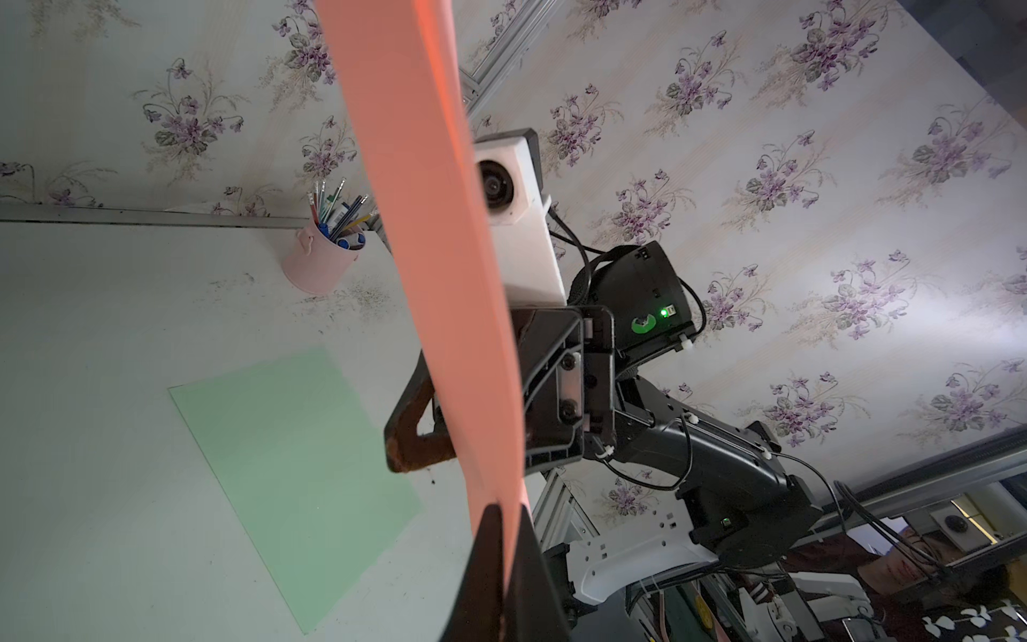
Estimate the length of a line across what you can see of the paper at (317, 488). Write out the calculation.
Actual size ≈ 29.4 cm
Edges: (250, 367), (363, 571)
Apparent size = √((363 - 250)² + (571 - 367)²) = 233 px
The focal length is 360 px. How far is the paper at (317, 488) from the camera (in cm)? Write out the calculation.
Distance = focal length × actual size / apparent size = 360 × 29.4 / 233 = 45.4 cm
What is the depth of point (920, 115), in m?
0.541
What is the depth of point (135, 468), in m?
0.356
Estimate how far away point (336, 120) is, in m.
0.643
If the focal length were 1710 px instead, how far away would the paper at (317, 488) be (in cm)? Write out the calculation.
Distance = focal length × actual size / apparent size = 1710 × 29.4 / 233 = 215.8 cm
